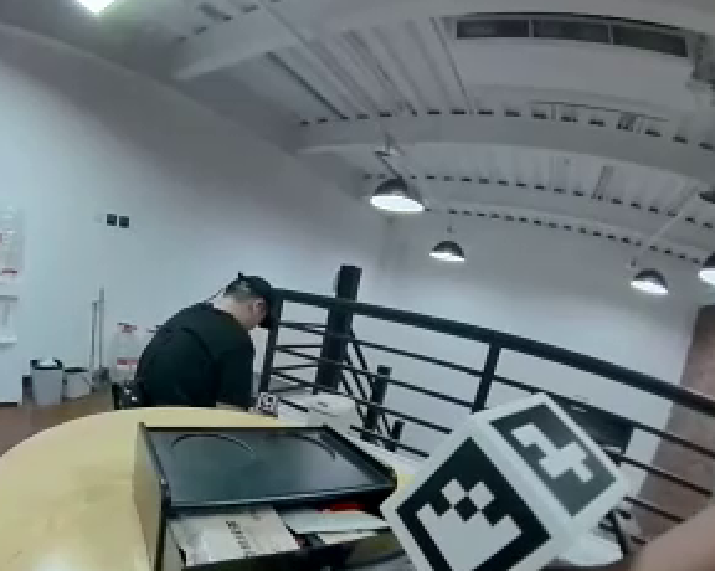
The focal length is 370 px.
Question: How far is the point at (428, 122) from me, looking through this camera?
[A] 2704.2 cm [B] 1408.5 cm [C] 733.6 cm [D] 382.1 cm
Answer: D

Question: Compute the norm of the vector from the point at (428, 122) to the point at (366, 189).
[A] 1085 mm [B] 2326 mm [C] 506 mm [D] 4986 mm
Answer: B

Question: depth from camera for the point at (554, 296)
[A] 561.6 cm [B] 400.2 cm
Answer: A

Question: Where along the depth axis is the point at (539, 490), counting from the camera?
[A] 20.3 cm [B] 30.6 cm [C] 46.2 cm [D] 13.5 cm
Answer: D

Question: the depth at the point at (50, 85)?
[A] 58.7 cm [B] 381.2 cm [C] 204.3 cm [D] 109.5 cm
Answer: C

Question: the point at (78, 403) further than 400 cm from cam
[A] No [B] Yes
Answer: A

